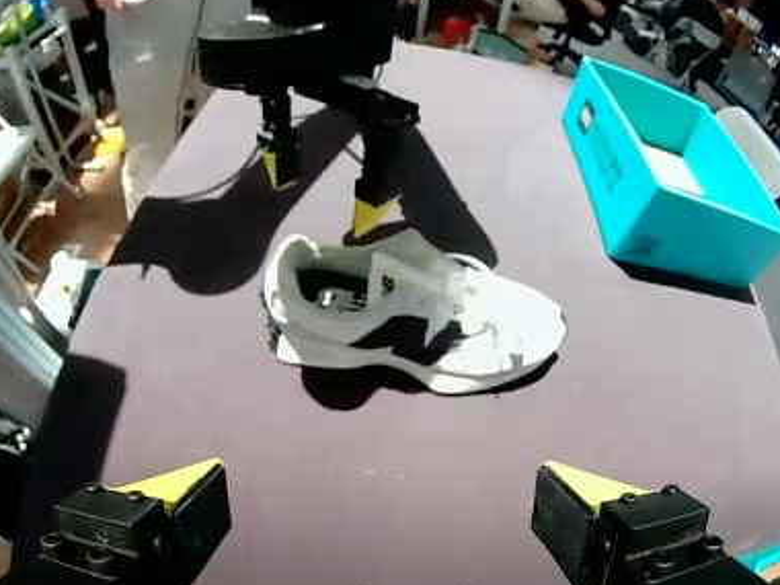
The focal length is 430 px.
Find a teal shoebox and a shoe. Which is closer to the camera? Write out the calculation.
Teal shoebox: at (680, 202), depth ≈ 42.7 cm
Shoe: at (403, 304), depth ≈ 35.8 cm
Comparison: 35.8 < 42.7
Closer to the camera: shoe
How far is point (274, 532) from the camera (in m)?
0.325
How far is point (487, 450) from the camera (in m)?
0.383
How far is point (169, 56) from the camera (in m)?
0.792
